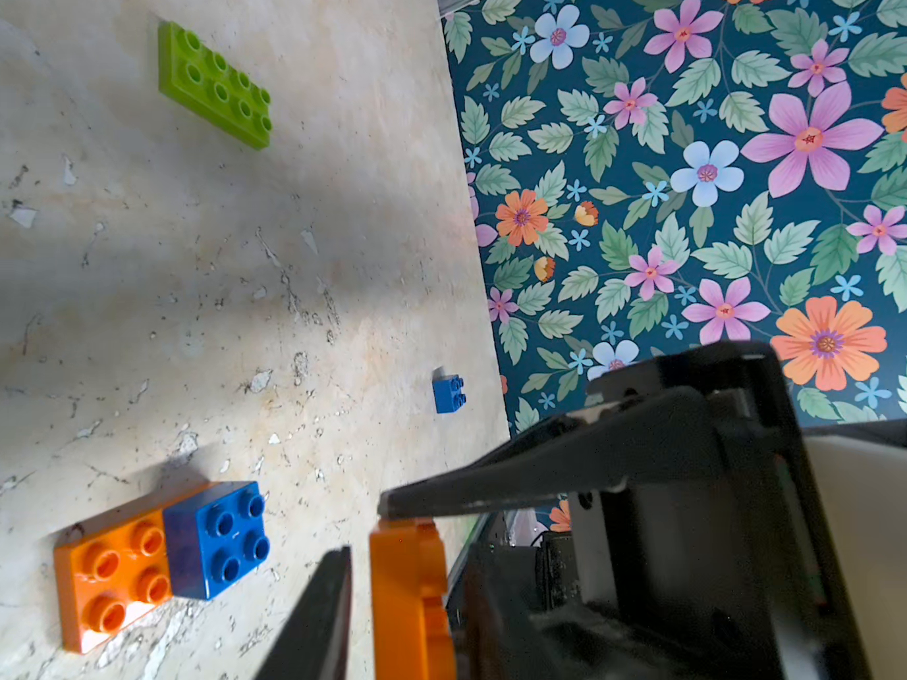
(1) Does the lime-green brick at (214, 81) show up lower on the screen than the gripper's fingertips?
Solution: no
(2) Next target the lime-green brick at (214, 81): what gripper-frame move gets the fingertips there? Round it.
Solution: left by 4 in, then up by 3 in, then forward by 8 in
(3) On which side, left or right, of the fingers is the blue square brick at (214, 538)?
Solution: left
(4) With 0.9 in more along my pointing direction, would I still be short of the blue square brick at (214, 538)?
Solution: yes
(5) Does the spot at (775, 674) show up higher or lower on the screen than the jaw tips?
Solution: lower
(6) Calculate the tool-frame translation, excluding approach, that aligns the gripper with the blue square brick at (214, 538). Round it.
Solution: left by 3 in, then down by 2 in
